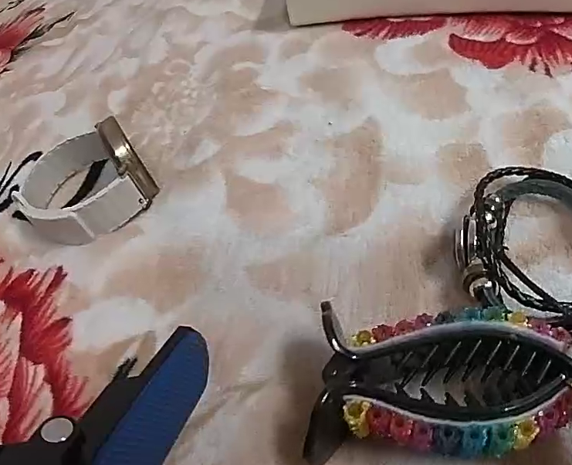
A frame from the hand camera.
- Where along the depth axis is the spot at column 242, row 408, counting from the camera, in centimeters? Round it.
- About 14 centimeters from the camera.
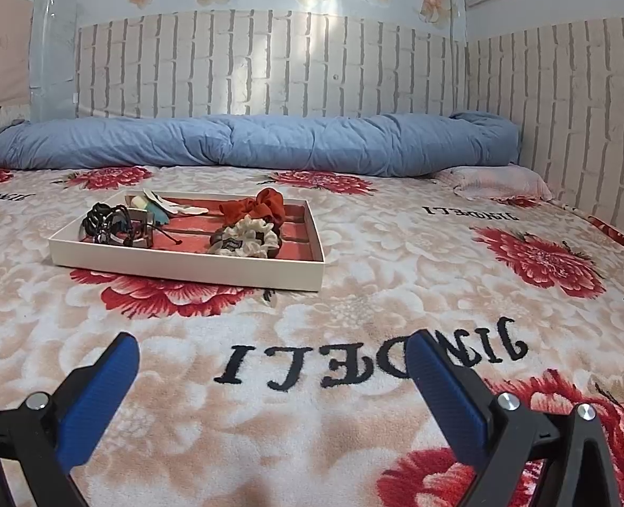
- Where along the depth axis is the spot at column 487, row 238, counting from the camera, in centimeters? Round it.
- About 54 centimeters from the camera.
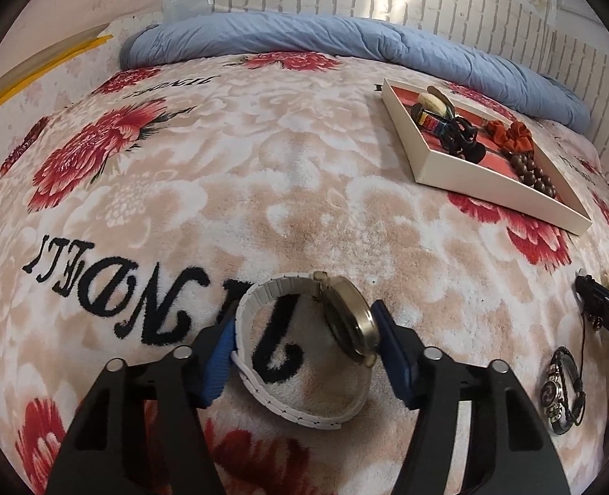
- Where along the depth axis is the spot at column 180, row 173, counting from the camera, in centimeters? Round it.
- About 18 centimeters from the camera.
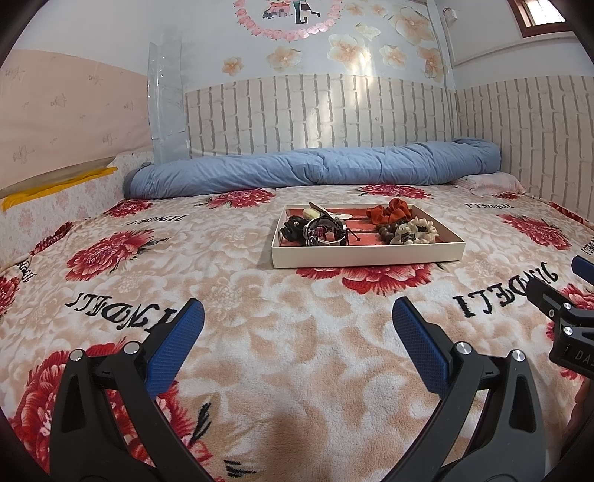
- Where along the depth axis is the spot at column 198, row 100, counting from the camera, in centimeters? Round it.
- About 116 centimeters from the camera.
